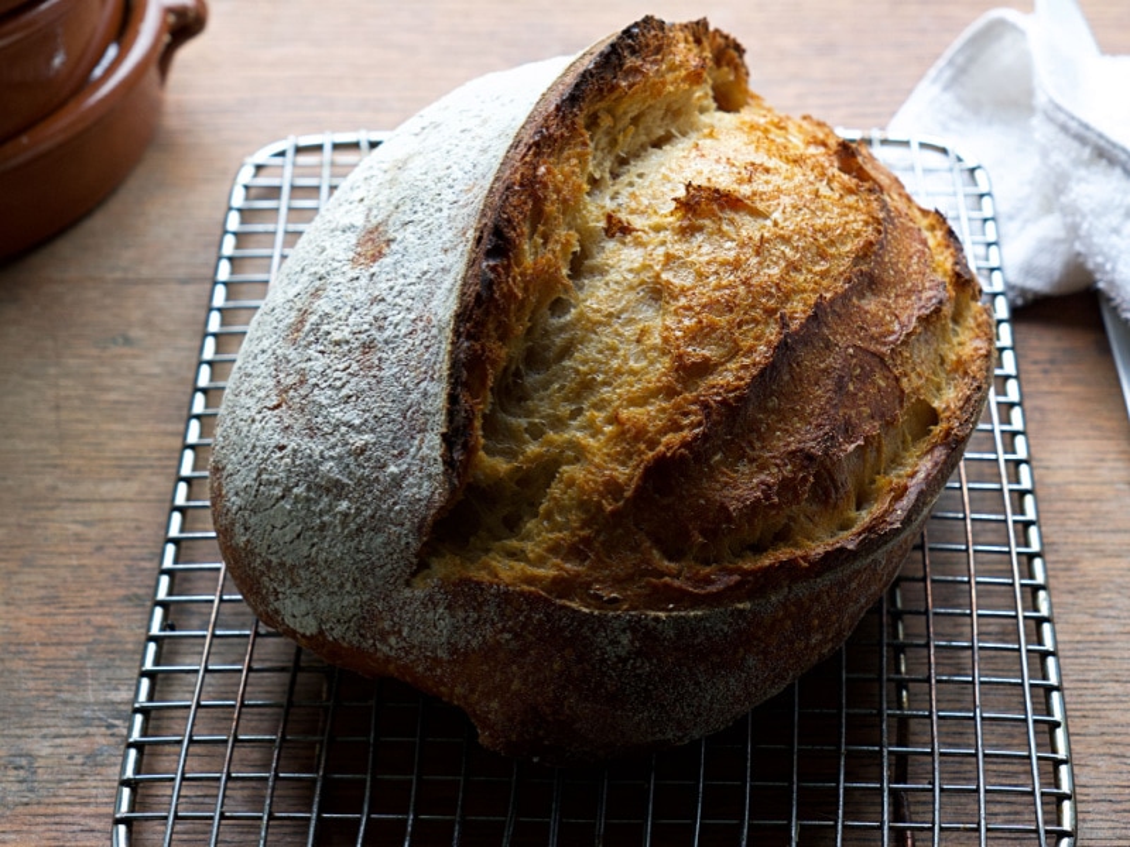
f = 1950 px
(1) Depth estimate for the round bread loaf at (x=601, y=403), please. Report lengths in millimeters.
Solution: 536 mm
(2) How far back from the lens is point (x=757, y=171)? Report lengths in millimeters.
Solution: 578 mm
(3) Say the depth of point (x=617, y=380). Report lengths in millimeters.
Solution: 537 mm
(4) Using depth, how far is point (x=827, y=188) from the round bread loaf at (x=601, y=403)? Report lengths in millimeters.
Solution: 108 mm
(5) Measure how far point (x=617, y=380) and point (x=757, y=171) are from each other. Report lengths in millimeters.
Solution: 86 mm
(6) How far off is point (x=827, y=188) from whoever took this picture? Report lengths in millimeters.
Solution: 586 mm
